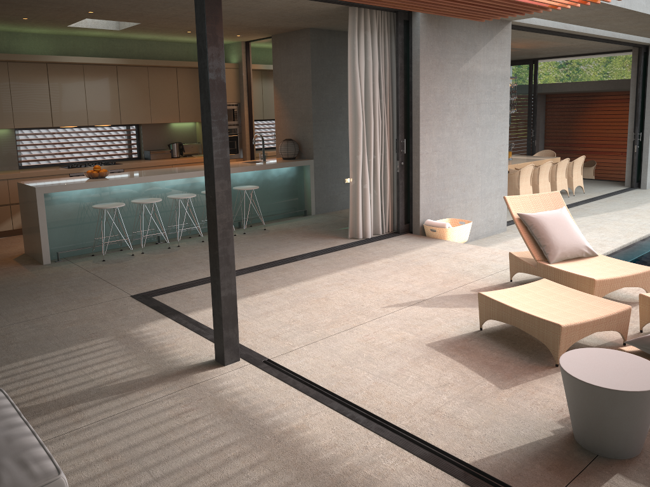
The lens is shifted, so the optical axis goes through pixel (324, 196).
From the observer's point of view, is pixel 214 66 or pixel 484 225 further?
pixel 484 225

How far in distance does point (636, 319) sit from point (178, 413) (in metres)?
3.51

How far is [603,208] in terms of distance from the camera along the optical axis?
10.7 meters

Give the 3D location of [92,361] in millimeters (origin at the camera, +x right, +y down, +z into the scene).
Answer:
(-1601, 1137, 3870)

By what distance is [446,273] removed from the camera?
18.9 feet

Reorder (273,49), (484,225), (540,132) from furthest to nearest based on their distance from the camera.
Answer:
(540,132), (273,49), (484,225)

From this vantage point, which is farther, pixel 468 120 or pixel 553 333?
pixel 468 120

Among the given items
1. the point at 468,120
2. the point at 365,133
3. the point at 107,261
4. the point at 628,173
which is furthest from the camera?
the point at 628,173

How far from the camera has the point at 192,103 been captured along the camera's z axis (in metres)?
9.98

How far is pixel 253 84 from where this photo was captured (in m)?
10.8

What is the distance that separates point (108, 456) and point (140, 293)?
8.68 ft

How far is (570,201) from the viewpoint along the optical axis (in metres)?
11.4

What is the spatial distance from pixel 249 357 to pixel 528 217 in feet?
9.69

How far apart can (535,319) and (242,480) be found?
2.21 metres

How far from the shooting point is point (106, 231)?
7.06 meters

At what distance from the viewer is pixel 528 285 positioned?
443 cm

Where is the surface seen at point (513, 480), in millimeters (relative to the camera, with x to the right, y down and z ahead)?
(857, 1294, 2555)

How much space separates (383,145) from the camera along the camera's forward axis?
7410 mm

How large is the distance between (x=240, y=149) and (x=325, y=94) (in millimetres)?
2285

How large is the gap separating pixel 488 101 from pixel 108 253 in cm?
569

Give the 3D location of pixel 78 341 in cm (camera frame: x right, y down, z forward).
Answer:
(-185, 109, 422)

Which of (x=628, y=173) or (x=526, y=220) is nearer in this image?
(x=526, y=220)

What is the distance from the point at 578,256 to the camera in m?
5.16
